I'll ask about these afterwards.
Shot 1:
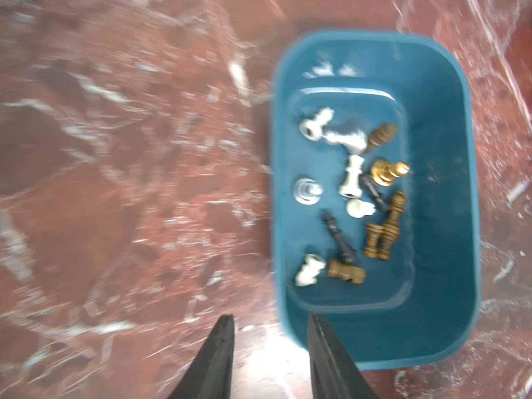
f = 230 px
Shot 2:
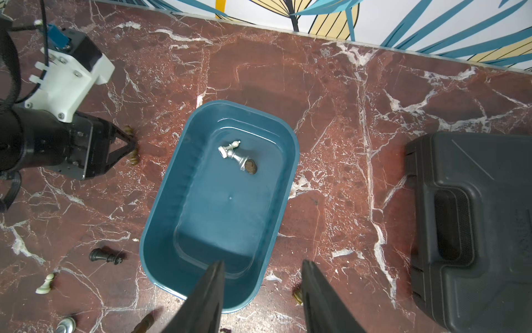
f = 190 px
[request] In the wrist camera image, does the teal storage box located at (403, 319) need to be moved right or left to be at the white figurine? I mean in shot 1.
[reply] left
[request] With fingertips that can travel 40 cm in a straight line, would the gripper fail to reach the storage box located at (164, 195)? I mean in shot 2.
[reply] no
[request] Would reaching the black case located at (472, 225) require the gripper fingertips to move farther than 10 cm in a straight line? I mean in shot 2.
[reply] yes
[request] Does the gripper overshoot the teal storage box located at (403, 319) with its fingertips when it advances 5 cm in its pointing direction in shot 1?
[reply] no
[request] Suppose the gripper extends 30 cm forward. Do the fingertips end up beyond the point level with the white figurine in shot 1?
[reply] yes
